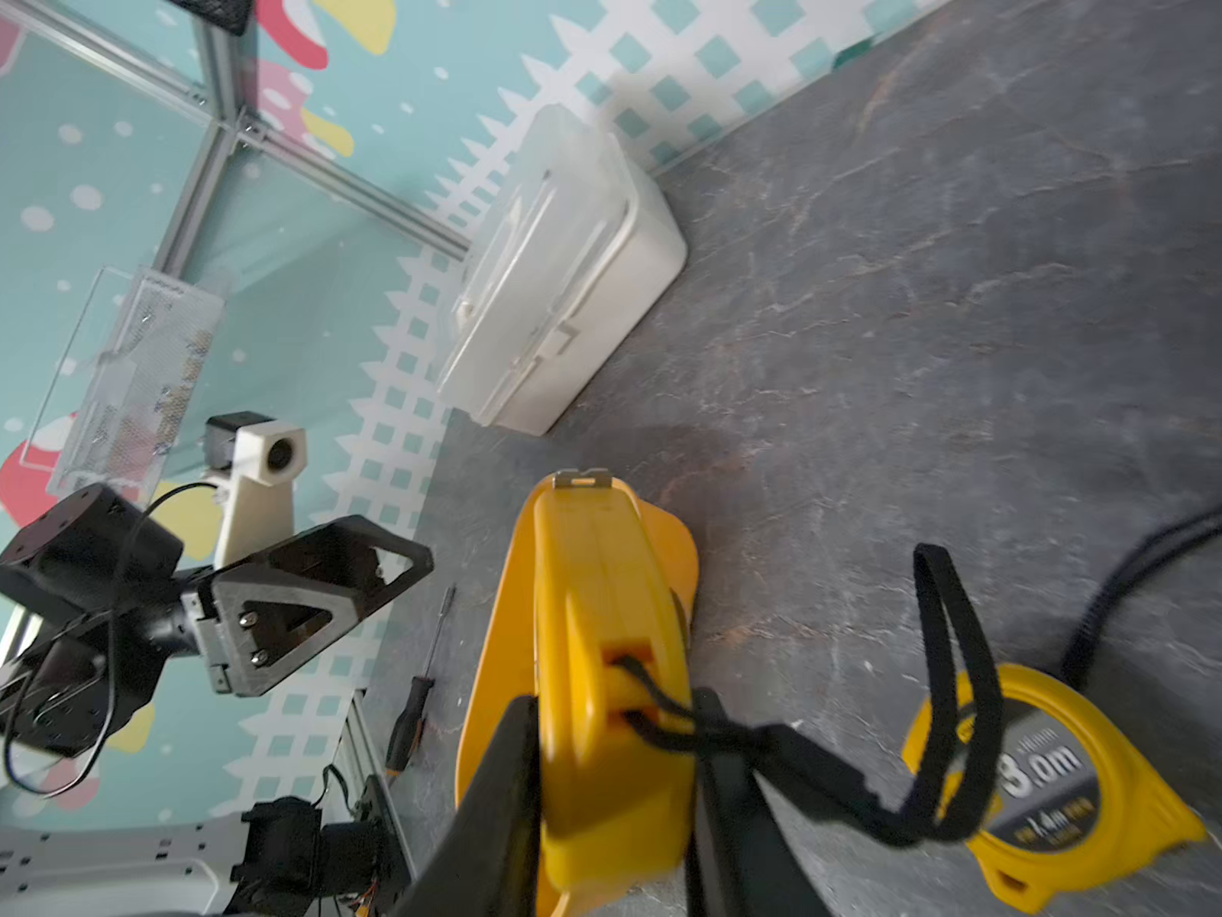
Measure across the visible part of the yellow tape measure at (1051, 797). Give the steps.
True size ≈ 5.8 cm
Opposite edges: (979, 863), (1122, 734)
Size in pixels = √((1122 − 979)² + (863 − 734)²) = 193 px
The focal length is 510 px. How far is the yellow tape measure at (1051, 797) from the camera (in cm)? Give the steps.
Depth = focal length × true size / size in pixels = 510 × 5.8 / 193 = 15.3 cm
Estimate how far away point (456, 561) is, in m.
0.684
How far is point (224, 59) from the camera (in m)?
0.607
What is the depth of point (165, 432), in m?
0.624
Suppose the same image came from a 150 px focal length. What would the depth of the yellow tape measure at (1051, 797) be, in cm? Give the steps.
Depth = focal length × true size / size in pixels = 150 × 5.8 / 193 = 4.5 cm
